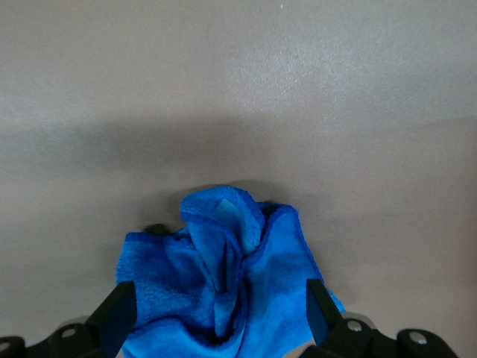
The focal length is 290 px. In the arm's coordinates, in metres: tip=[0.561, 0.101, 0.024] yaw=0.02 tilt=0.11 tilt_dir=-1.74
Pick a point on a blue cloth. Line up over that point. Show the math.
Blue cloth: pixel (220, 283)
Spot straight below the gripper: (221, 285)
Offset right in the picture ≈ 0.000 m
Offset up in the picture ≈ 0.008 m
Picture right, in the arm's axes = (cos(yaw), sin(yaw)) = (cos(0.02), sin(0.02)) = (1.000, 0.020)
Picture up, in the arm's axes = (-sin(yaw), cos(yaw)) = (-0.020, 1.000)
Move = offset right · picture right + offset up · picture up = 0.000 · (1.000, 0.020) + 0.008 · (-0.020, 1.000) = (0.000, 0.008) m
New position = tip + move = (0.561, 0.101) + (0.000, 0.008) = (0.561, 0.109) m
Length of the move = √(0.000² + 0.008²) = 0.008 m
Lined up before moving (within 0.02 m)? 0.008 < 0.02, so yes
